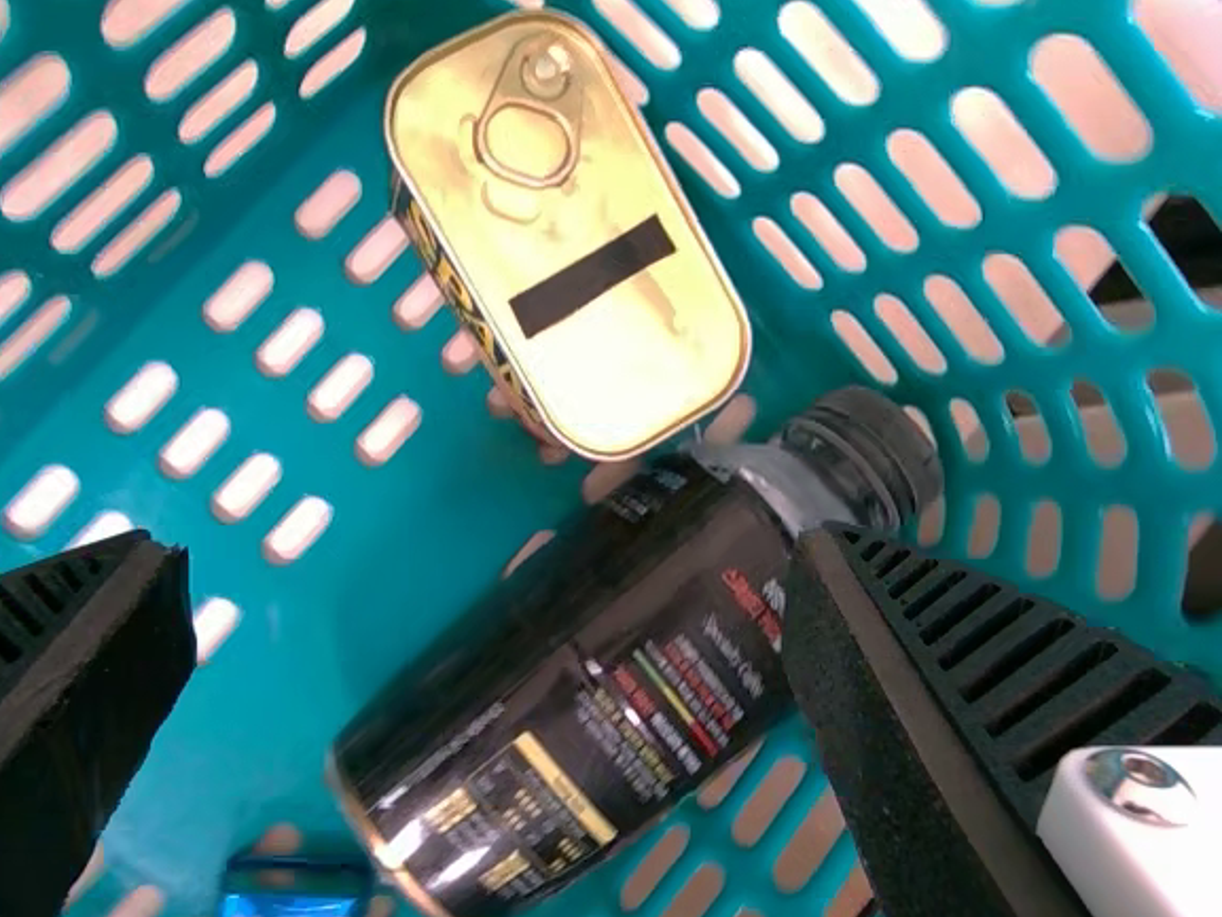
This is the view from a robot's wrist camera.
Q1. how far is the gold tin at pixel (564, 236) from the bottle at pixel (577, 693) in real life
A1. roughly 10.4 cm

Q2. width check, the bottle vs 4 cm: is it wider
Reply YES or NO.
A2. YES

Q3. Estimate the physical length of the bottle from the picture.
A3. roughly 16.3 cm

